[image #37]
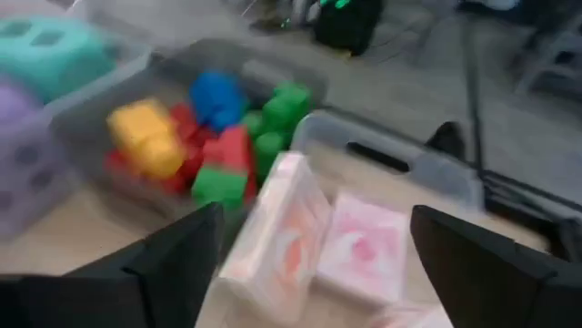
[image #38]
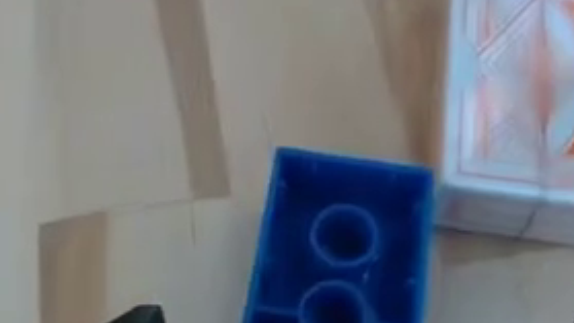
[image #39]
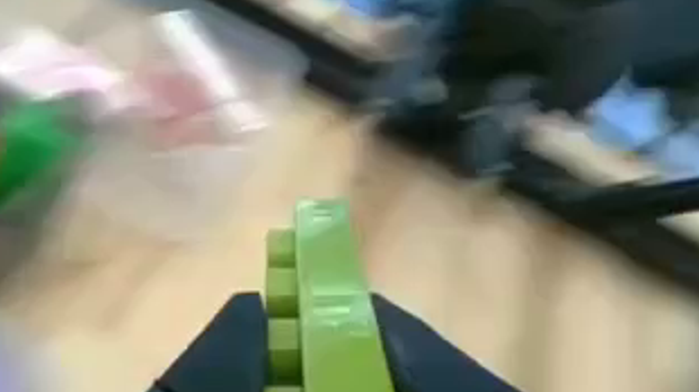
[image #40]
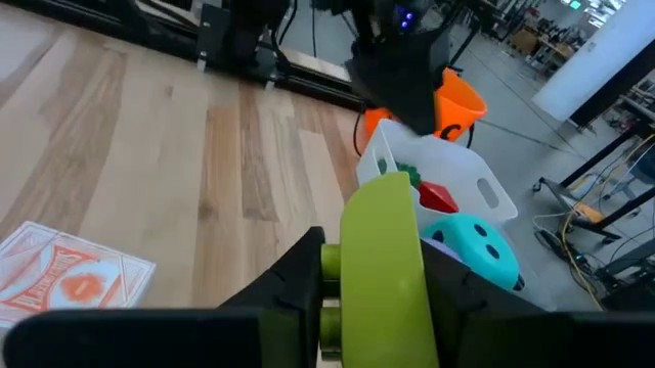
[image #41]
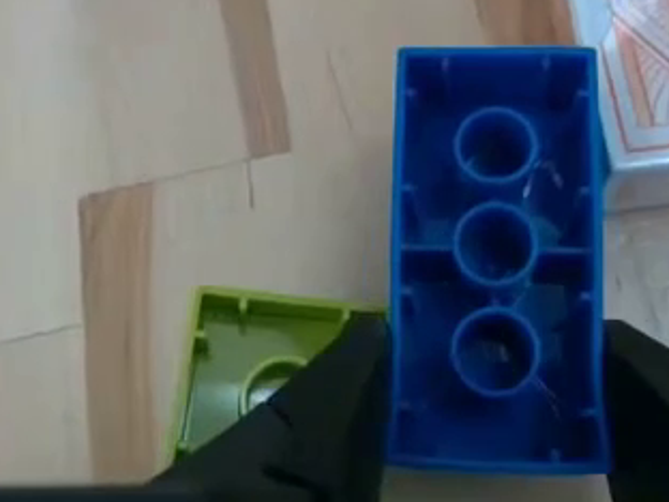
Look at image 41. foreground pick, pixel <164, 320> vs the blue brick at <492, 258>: the blue brick at <492, 258>
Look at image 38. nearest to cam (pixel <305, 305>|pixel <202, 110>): pixel <305, 305>
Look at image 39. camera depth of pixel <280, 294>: 104 millimeters
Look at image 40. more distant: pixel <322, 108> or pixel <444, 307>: pixel <322, 108>
